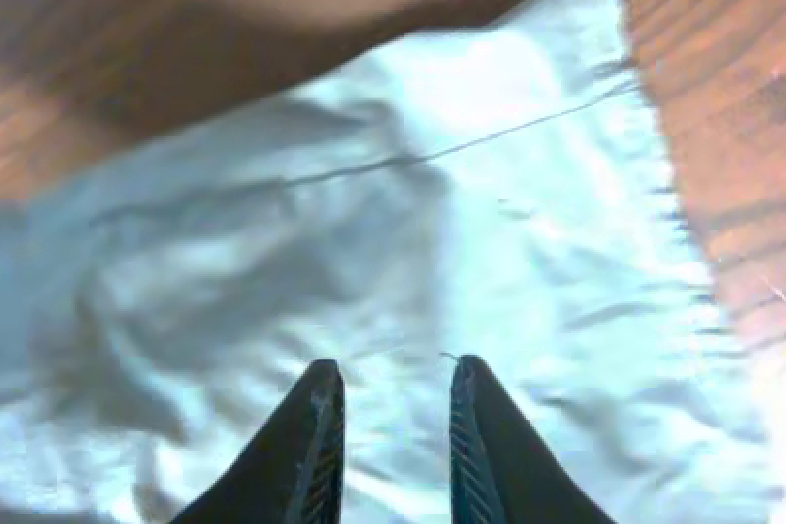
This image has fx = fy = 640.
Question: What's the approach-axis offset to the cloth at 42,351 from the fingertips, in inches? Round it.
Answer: roughly 9 inches

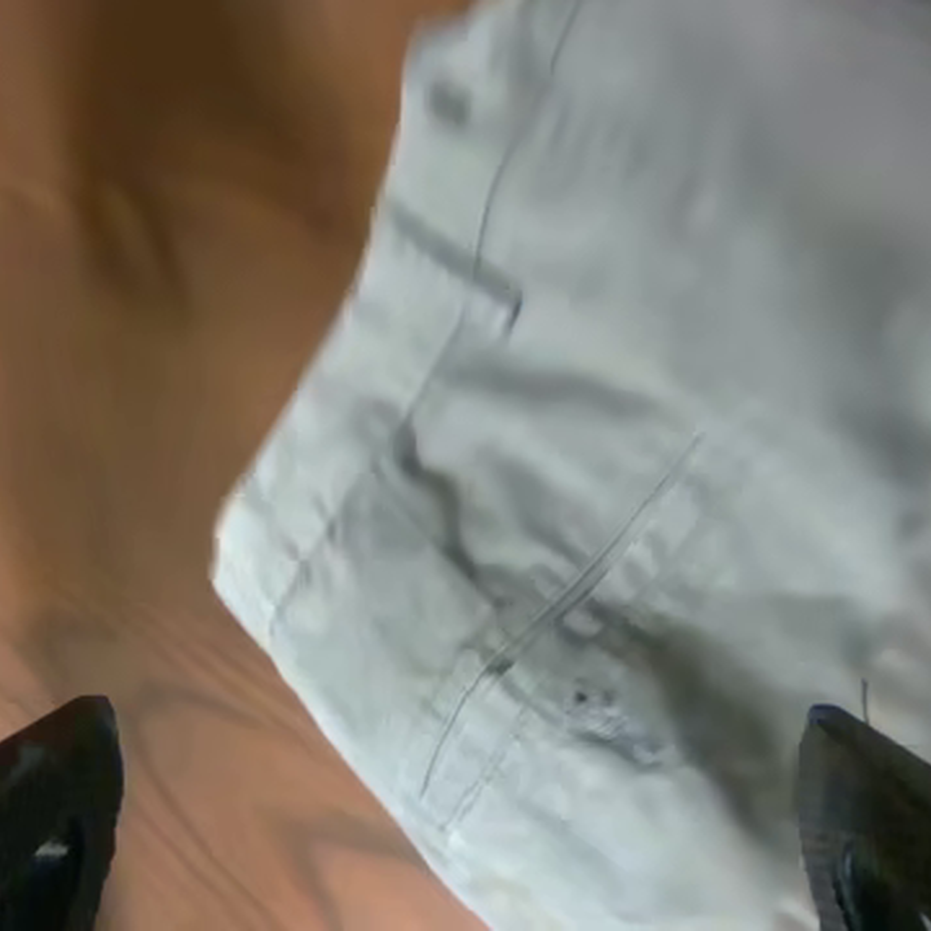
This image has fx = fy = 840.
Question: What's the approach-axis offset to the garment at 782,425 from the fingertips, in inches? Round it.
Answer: roughly 4 inches

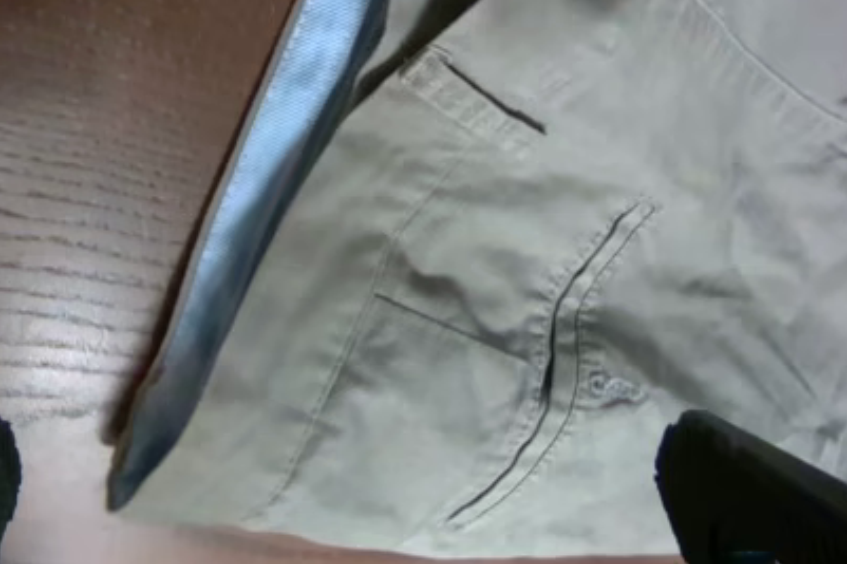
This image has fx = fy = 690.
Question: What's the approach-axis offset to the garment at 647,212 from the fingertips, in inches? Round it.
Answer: roughly 6 inches

